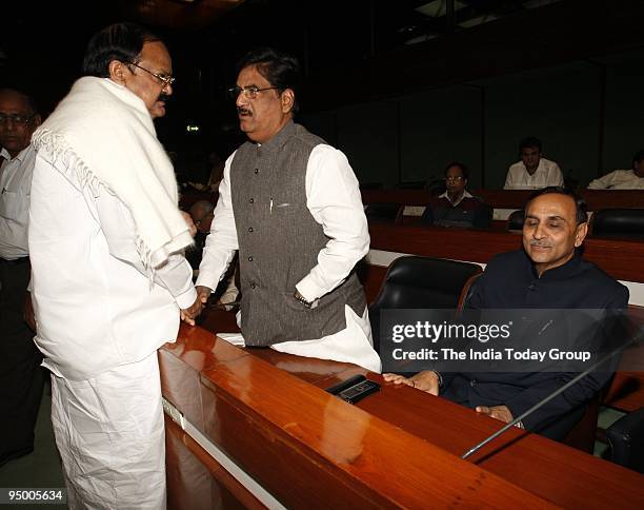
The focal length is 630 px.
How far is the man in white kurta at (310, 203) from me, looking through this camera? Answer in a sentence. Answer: The distance between the lens and the man in white kurta at (310, 203) is 1.88 m.
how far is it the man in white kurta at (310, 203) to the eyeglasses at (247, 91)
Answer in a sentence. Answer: The 3D distance between the man in white kurta at (310, 203) and the eyeglasses at (247, 91) comes to 0.39 m.
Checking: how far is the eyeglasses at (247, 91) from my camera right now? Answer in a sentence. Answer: The estimated depth of the eyeglasses at (247, 91) from the camera is 1.89 m.
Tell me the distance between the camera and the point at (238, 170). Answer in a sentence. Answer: The range from the camera to the point at (238, 170) is 2.04 m.
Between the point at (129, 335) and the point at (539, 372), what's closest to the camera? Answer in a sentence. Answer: When the point at (129, 335) and the point at (539, 372) are compared by distance to the camera, the closer is the point at (129, 335).
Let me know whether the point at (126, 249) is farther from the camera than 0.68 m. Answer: yep
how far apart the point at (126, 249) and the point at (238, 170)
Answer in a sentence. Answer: The distance separating the point at (126, 249) and the point at (238, 170) is roughly 0.60 m.
